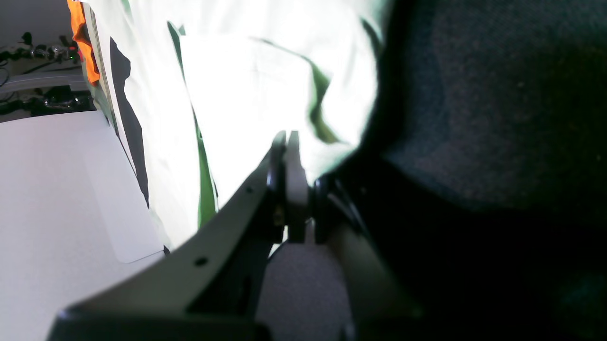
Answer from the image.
Q1. Give me the range from the camera to the point at (6, 281).
1) 0.57 m
2) 0.30 m
A1. 1

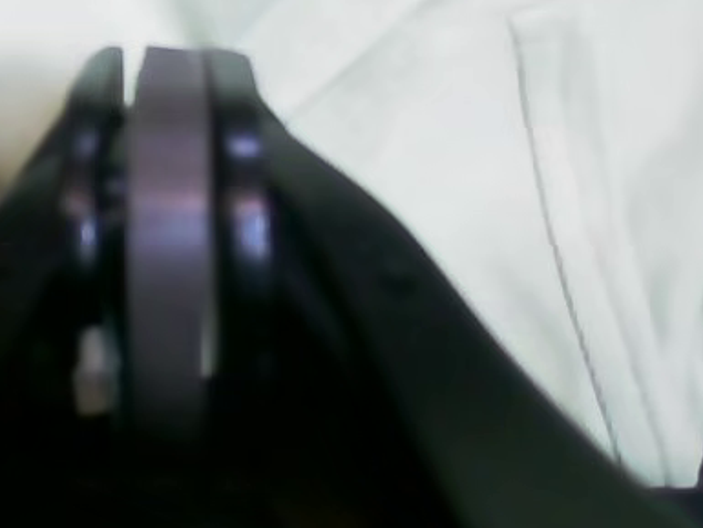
Q2. Give me the range from the camera to the point at (398, 386).
1) 0.23 m
2) 0.08 m
3) 0.13 m
4) 0.04 m
A2. 2

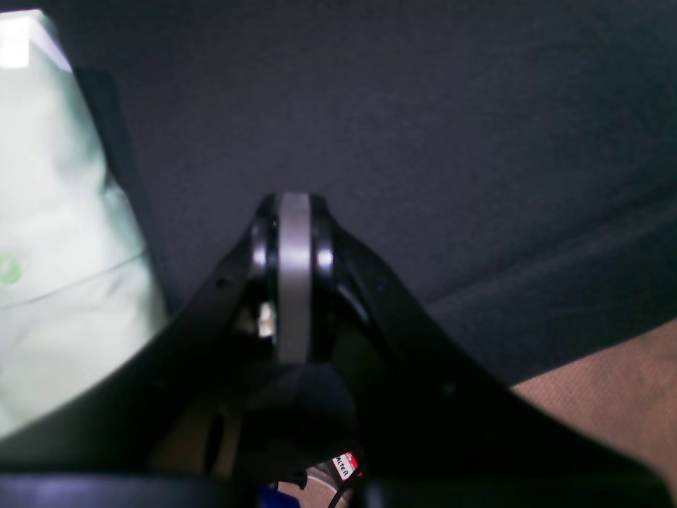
Q3. Give me the range from the camera to the point at (233, 46).
1) 0.11 m
2) 0.06 m
3) 0.20 m
A3. 3

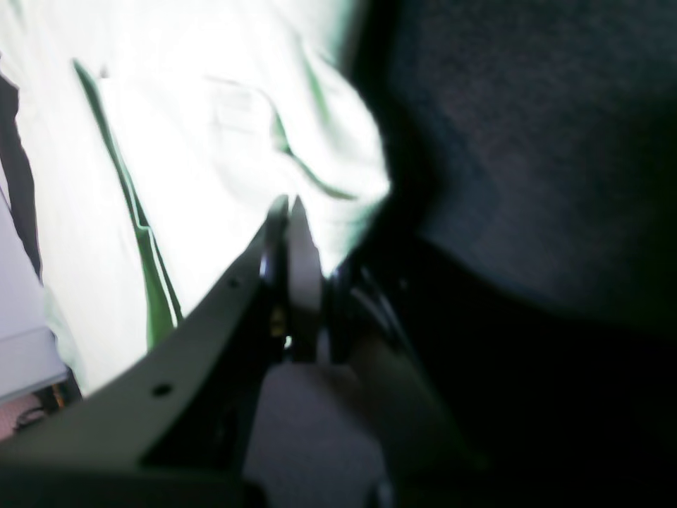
Q4. Give me the range from the camera to the point at (107, 483). Answer in m. Round it.
A4. 0.04 m

